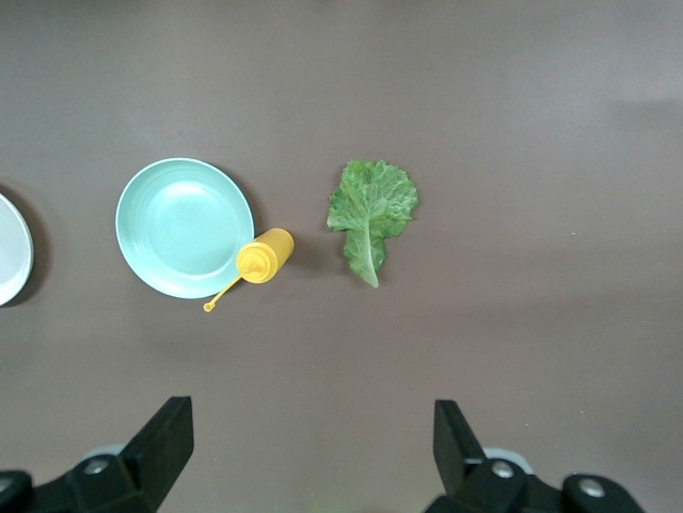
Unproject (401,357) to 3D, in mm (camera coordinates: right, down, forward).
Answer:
(88, 151, 632)

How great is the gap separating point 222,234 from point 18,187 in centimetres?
31.3

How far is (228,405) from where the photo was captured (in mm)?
662

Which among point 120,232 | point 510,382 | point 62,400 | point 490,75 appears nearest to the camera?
point 490,75

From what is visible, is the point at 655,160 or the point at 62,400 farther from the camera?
the point at 62,400

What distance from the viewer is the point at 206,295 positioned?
0.60m

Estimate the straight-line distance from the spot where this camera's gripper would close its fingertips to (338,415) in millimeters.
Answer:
528

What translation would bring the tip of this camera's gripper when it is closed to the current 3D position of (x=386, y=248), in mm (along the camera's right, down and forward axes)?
(73, -74, 436)

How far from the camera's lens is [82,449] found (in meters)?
0.69

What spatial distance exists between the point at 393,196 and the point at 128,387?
0.52 meters

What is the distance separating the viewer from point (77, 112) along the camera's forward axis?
22.77 inches

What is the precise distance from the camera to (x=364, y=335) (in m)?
0.63

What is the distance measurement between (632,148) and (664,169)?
54mm

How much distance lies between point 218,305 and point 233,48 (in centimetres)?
36.3

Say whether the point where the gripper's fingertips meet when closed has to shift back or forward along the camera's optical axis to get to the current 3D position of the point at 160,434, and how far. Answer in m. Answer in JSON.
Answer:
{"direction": "back", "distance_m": 0.040}

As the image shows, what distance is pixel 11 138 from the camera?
0.59 m

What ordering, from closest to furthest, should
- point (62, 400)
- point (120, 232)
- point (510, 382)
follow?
point (120, 232), point (510, 382), point (62, 400)

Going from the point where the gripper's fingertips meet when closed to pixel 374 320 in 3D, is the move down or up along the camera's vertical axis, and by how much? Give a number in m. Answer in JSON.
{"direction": "down", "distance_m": 0.033}

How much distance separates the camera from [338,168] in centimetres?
58.0

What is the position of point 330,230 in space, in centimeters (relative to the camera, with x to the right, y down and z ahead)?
(-2.0, -4.0, 59.8)

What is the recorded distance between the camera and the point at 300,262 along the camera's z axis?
0.61 m

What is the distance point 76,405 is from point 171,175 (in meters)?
0.42

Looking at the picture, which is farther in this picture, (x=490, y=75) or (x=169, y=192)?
(x=169, y=192)

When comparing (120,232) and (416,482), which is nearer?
(120,232)

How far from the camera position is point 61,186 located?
60.1 centimetres

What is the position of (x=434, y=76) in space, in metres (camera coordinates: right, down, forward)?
(0.121, -0.242, 0.548)

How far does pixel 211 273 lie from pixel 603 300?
576mm
